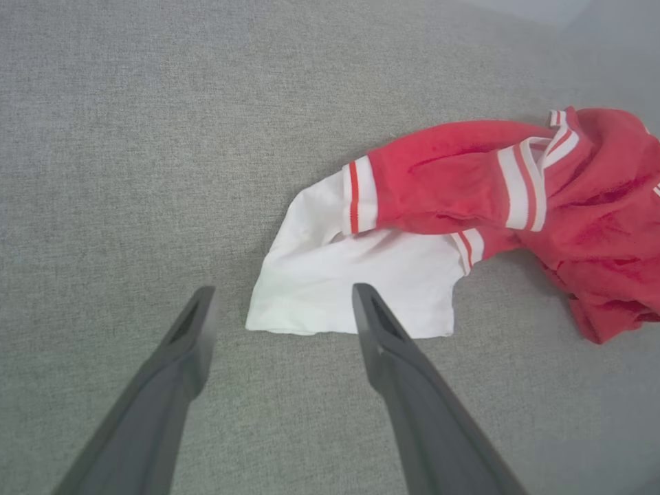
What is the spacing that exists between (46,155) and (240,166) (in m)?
0.10

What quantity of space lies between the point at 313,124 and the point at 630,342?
295 mm

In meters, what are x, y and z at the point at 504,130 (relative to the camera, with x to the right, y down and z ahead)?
(0.113, -0.076, 0.228)

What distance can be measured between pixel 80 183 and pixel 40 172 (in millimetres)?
21

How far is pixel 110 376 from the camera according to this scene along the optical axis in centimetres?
14.7

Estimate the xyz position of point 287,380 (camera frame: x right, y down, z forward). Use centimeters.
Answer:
(-2.3, 7.2, 18.4)

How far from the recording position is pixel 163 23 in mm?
200

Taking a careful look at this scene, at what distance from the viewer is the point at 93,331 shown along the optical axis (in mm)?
148

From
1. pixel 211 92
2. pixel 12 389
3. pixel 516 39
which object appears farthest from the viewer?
pixel 516 39

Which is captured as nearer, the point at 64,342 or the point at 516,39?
the point at 64,342

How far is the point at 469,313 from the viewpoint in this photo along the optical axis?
233 mm

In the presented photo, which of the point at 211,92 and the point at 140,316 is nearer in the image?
the point at 140,316

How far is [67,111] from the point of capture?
0.548 ft

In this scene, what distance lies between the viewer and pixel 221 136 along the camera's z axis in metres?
0.20

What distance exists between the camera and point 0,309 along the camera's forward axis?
137 millimetres

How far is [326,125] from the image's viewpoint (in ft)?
0.76

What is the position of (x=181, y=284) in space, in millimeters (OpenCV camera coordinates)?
(-77, 20, 168)

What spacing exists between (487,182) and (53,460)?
25.7cm

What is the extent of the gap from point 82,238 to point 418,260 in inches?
7.26

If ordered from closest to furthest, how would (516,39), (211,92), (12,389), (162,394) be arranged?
(162,394) < (12,389) < (211,92) < (516,39)

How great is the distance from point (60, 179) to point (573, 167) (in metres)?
0.30

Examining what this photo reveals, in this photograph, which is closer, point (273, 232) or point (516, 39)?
point (273, 232)

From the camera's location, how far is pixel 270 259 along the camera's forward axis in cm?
18.2
